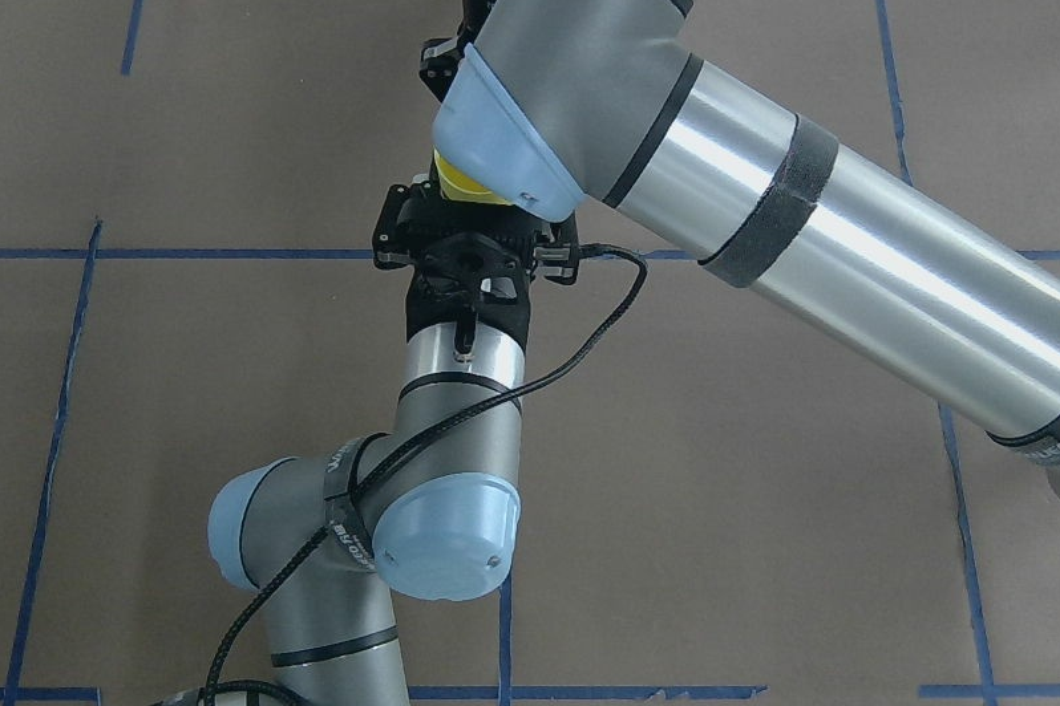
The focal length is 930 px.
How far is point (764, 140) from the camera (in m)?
0.386
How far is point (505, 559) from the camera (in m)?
0.498
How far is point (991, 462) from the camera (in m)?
0.827
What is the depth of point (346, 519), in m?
0.516
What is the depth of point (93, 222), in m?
0.903
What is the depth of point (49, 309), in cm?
86.9
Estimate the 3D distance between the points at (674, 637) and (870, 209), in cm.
48.3
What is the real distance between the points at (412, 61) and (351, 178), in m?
0.152
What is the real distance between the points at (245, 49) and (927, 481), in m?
0.800
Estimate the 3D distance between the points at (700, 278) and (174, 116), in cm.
55.6
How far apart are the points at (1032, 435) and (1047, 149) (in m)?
0.652
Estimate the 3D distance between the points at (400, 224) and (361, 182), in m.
0.316
